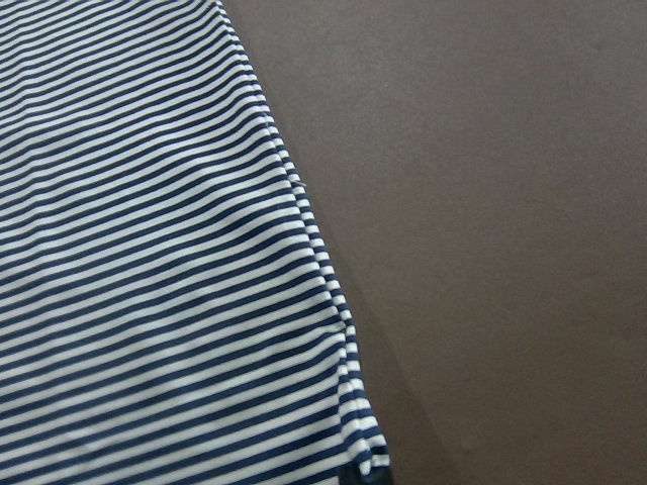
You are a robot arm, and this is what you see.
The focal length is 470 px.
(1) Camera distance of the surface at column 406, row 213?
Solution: 187 mm
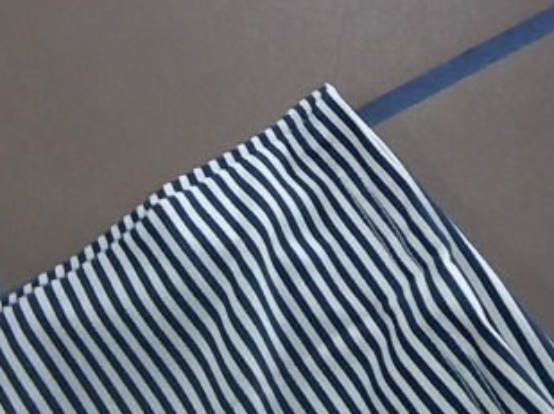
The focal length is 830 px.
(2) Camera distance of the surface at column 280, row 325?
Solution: 285 mm
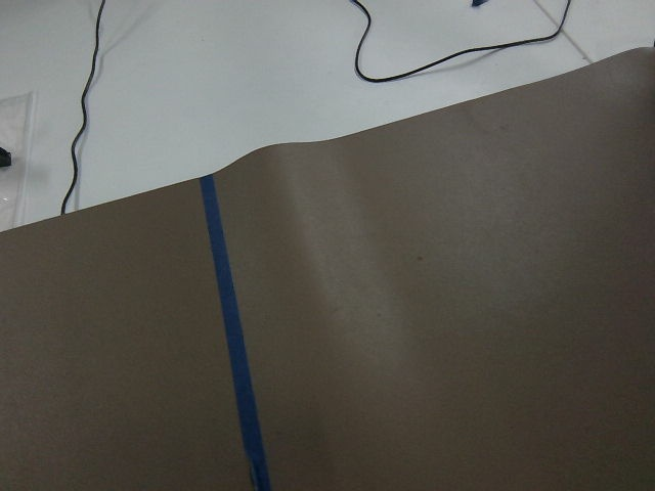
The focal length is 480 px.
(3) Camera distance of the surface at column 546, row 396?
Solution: 247 mm
